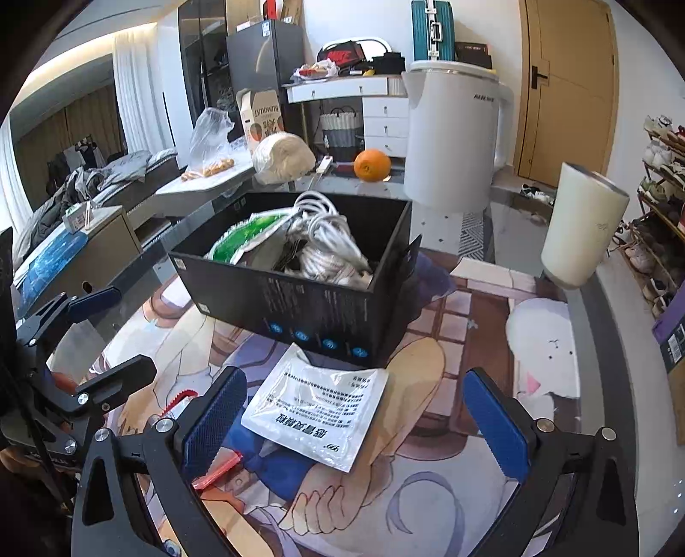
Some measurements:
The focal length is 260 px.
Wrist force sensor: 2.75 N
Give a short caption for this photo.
Robot gripper over a cluttered tabletop

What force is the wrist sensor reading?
The wrist force sensor reads 2.75 N.

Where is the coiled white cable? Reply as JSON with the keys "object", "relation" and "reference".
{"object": "coiled white cable", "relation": "in", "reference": "open black box"}

In this picture, how far from the camera is the wrapped cabbage near (283, 157)? Give it in cm.
44.9 centimeters.

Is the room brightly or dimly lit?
The room is brightly lit.

Distance, the tall white appliance near (454, 137) to the white sachet near (317, 411)? Give it in cm.
34.8 centimeters.

